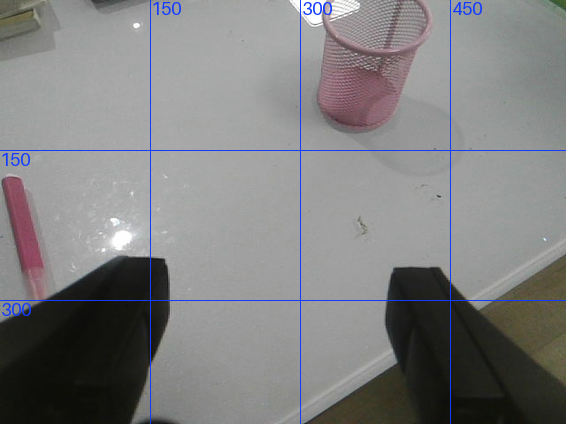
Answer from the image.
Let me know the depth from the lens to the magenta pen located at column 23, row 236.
around 13.6 inches

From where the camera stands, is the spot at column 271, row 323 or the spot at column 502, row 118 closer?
the spot at column 271, row 323

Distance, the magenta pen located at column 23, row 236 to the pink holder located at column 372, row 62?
around 12.2 inches

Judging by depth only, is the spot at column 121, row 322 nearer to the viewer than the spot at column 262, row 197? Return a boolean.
true

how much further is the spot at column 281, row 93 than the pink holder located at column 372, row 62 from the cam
around 3.9 inches

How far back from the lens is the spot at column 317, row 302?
around 13.1 inches

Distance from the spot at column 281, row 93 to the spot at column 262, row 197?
around 4.9 inches

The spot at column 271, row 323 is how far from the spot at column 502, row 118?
around 11.8 inches

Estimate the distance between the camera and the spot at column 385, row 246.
around 14.1 inches

